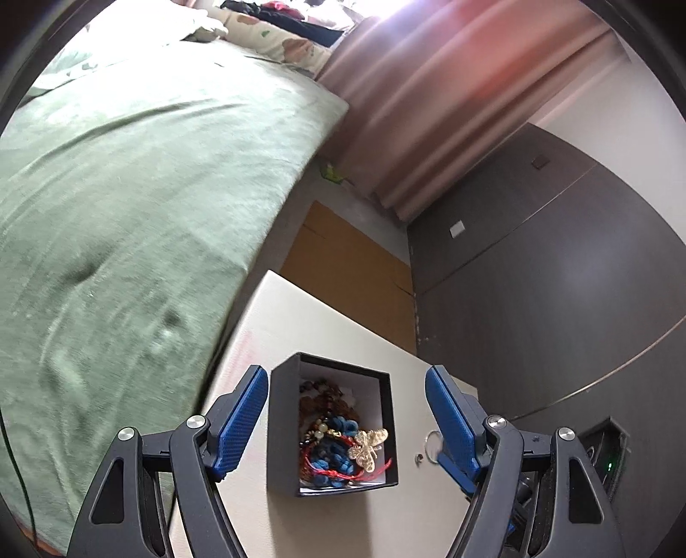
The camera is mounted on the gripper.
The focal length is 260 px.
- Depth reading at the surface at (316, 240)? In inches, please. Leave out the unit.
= 43.2
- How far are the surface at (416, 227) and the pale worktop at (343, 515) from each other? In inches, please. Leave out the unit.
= 65.7
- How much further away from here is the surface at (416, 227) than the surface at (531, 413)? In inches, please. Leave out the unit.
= 42.8
